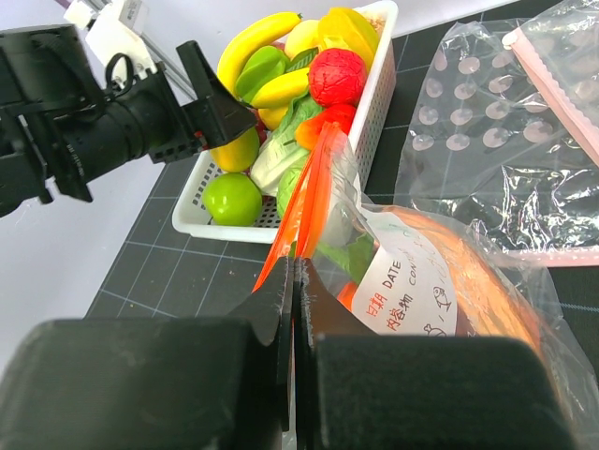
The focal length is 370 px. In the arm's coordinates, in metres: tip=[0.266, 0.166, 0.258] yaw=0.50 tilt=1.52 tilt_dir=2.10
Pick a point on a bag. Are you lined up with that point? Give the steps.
Bag: at (489, 161)
Spot straight below the gripper: (453, 387)
Error right in the image ≈ 0.091 m
Error up in the image ≈ 0.215 m
Image right, in the arm's axes = (cos(yaw), sin(yaw)) = (cos(0.50), sin(0.50)) = (0.878, 0.479)
Image up, in the arm's axes = (-sin(yaw), cos(yaw)) = (-0.479, 0.878)
Move = error right × image right + error up × image up = 0.091 × (0.878, 0.479) + 0.215 × (-0.479, 0.878) = (-0.023, 0.232) m
New position = tip + move = (0.266, 0.166) + (-0.023, 0.232) = (0.243, 0.398) m
Distance to move = √((-0.023)² + 0.232²) = 0.233 m
Lined up (within 0.02 m)? 0.233 ≥ 0.02, so no
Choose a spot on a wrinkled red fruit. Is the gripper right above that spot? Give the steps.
Wrinkled red fruit: at (338, 74)
Spot straight below the gripper: (453, 387)
Error right in the image ≈ -0.017 m
Error up in the image ≈ 0.300 m
Image right, in the arm's axes = (cos(yaw), sin(yaw)) = (cos(0.50), sin(0.50)) = (0.878, 0.479)
Image up, in the arm's axes = (-sin(yaw), cos(yaw)) = (-0.479, 0.878)
Move = error right × image right + error up × image up = -0.017 × (0.878, 0.479) + 0.300 × (-0.479, 0.878) = (-0.159, 0.255) m
New position = tip + move = (0.266, 0.166) + (-0.159, 0.255) = (0.107, 0.421) m
Distance to move = √((-0.159)² + 0.255²) = 0.301 m
Lined up (within 0.02 m)? 0.301 ≥ 0.02, so no
